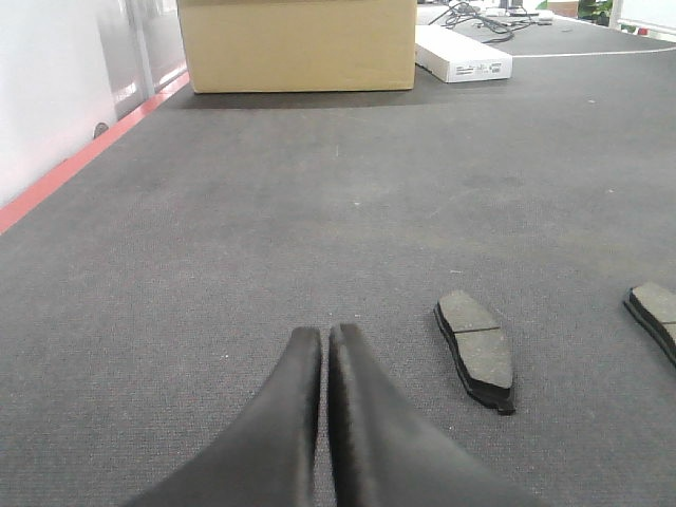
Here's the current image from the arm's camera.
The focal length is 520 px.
Let me know the depth of the point at (105, 482). It's 27.6 centimeters away.
Hey, which is nearer the camera, the point at (18, 321) or the point at (50, 434)? That's the point at (50, 434).
What is the direct line distance between the point at (50, 434) and the point at (287, 333)? Roughly 15.8 centimeters.
how far apart the point at (105, 482) and the point at (109, 180) Best guess: 46.3 centimeters.
Find the distance between the point at (351, 392) and the point at (44, 130). Around 80.0 centimeters, point to point.
What's nearer the camera in this picture, the point at (351, 392) or the point at (109, 180)? The point at (351, 392), I think.
What is the distance between the camera and the point at (287, 333)? I'd estimate 37.7 centimeters.
Depth to the point at (44, 130), please. Estimated at 75.7 centimeters.
